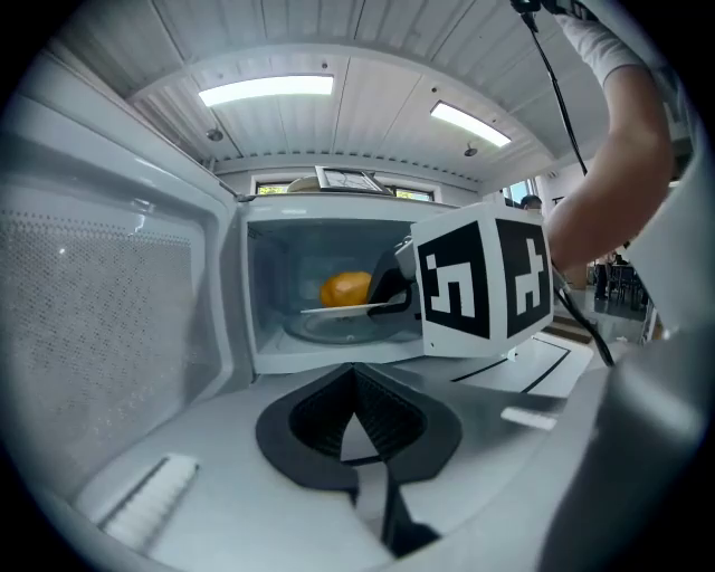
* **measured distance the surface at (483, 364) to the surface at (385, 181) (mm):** 3308
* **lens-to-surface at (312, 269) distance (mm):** 456
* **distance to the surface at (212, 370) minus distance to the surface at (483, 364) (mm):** -99
